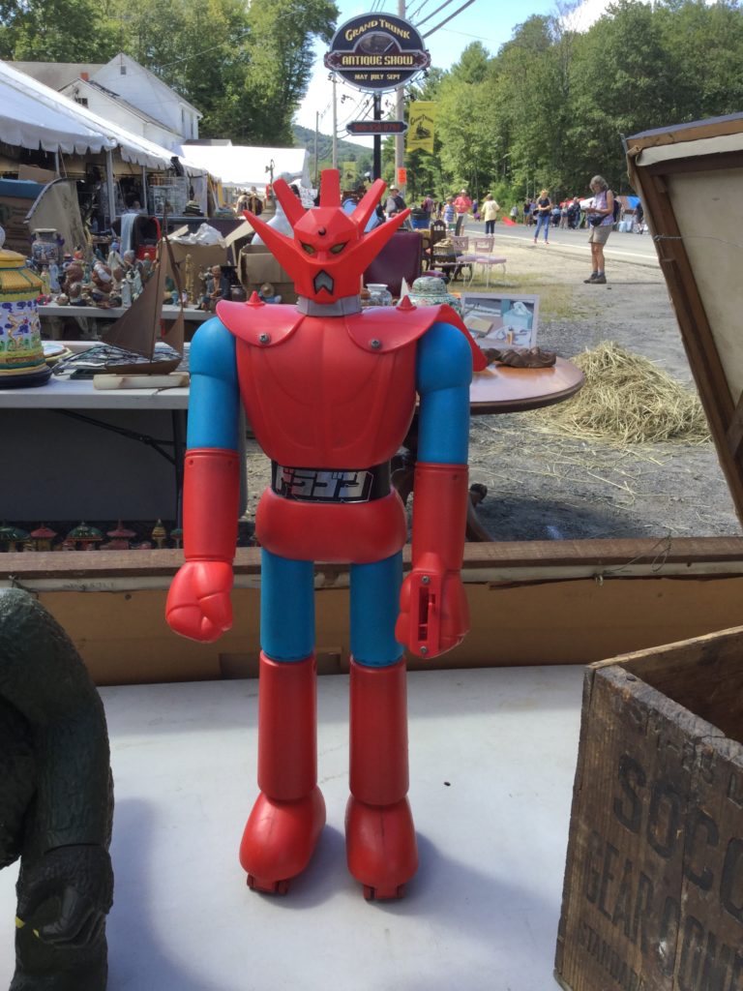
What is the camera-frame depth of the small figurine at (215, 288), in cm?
573.8
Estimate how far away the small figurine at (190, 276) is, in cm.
611.7
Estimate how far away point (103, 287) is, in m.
5.180
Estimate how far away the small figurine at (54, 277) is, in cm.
546.7
